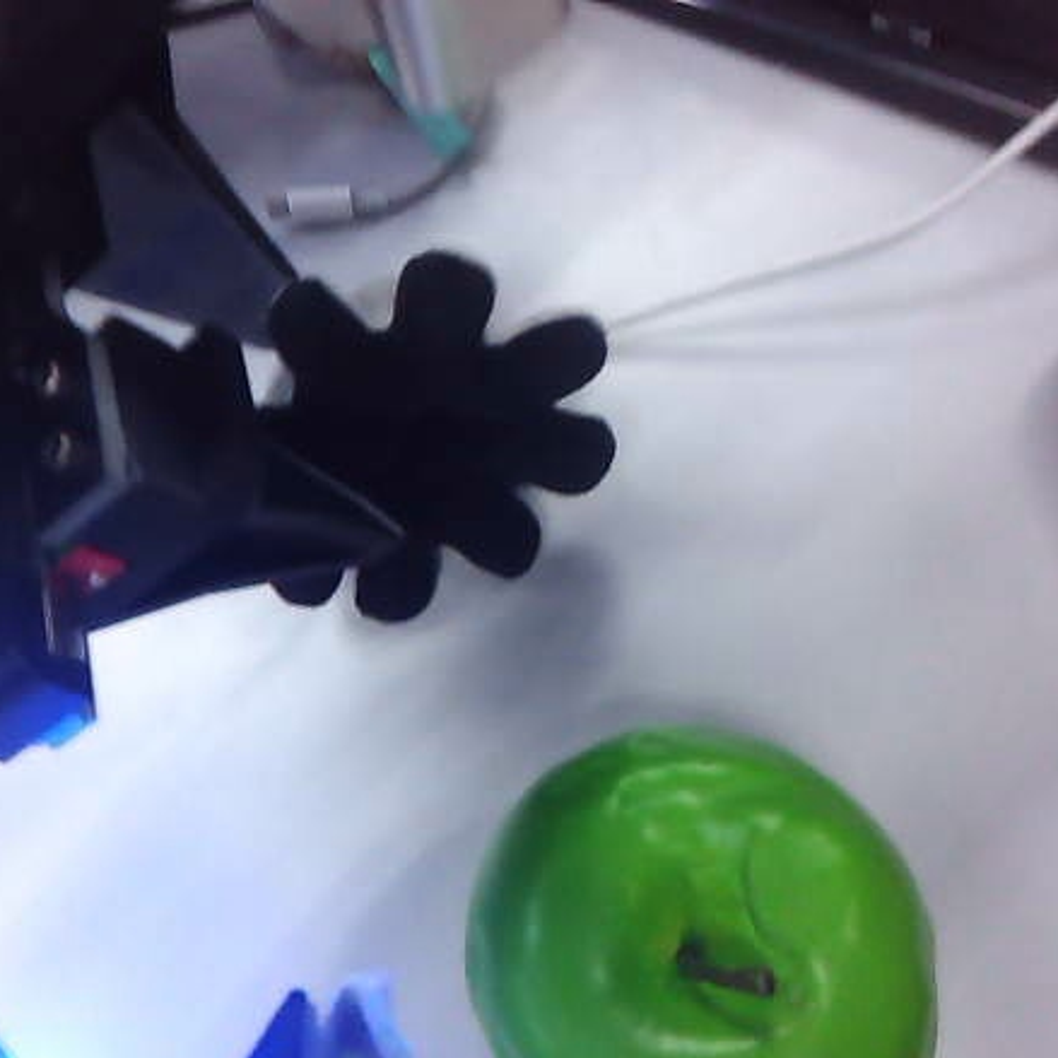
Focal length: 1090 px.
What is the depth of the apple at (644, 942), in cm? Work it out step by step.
Physical size: about 7.5 cm
Opposite edges: (468, 942), (931, 942)
Apparent size = 931 - 468 = 463 px
Depth = focal length * physical size / apparent size = 1090 * 7.5 / 463 = 17.7 cm
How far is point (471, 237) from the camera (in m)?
0.304
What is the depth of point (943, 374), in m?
0.267
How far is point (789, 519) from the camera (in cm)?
26.3
